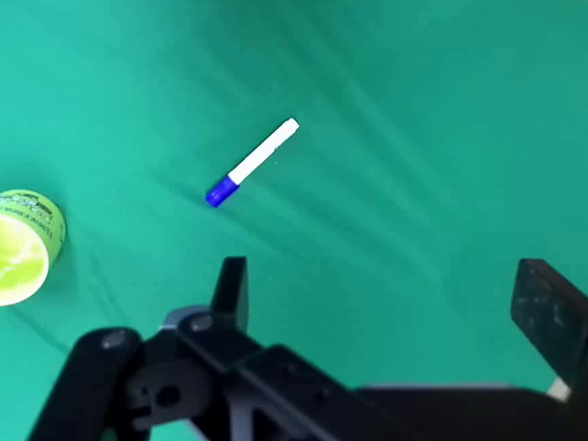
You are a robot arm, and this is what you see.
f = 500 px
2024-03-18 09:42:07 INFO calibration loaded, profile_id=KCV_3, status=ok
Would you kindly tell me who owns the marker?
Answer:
I can't tell from the photo.
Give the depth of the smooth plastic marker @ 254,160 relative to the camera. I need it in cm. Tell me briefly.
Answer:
55.0 cm, roughly.
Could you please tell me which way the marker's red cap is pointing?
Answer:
The marker's cap is actually blue, and it points toward the lower left.
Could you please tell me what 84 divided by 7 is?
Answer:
It is 12.
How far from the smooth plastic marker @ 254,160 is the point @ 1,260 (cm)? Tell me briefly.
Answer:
Roughly 28.1 cm.
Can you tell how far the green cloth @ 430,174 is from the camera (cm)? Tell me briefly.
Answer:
The depth is 62.0 cm.
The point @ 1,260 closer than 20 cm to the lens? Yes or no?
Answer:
No.
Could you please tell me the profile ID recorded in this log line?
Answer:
The recorded profile ID is KCV_3.
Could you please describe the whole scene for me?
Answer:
A white marker with a blue cap lies on a green surface that looks like cloth with soft creases. A round, yellow-green container is partly visible at the left edge. Dark gripper parts fill the bottom of the view and reach in at the right.
